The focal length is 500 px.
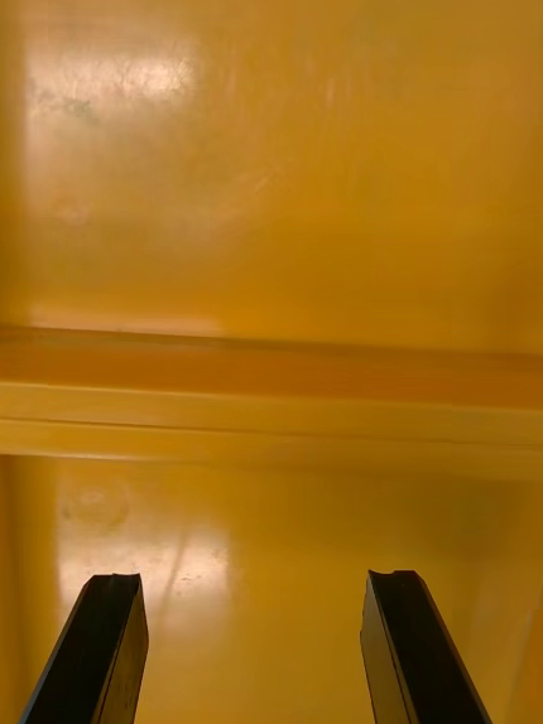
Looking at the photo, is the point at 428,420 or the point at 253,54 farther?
the point at 253,54

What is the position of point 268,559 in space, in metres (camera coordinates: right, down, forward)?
(-0.002, 0.111, 0.279)

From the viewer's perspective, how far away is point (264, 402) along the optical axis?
184mm

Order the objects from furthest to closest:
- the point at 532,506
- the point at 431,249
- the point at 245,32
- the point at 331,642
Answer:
the point at 331,642, the point at 532,506, the point at 431,249, the point at 245,32

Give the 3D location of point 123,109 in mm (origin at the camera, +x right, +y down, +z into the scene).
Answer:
(-66, -112, 215)

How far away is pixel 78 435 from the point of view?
18.6cm

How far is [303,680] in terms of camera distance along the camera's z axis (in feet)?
0.99

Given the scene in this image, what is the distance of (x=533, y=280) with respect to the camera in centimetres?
23.9

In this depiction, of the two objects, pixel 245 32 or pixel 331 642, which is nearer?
pixel 245 32

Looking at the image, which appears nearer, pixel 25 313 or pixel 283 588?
pixel 25 313

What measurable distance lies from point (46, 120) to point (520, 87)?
0.21 meters

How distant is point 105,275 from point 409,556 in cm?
22.2

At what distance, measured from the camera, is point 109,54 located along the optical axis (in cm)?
20.9

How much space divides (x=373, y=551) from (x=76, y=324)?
20.0 centimetres

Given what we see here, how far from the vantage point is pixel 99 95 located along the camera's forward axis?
0.699 feet

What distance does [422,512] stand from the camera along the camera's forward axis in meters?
0.27

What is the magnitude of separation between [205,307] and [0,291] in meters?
0.10

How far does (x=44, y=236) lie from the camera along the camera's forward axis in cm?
22.9

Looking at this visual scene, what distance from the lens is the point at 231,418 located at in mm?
186

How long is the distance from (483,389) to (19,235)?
22.0 cm

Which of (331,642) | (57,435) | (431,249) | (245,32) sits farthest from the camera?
(331,642)

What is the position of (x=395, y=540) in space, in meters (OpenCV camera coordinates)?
(0.069, 0.099, 0.277)

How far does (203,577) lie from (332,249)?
19.3 cm
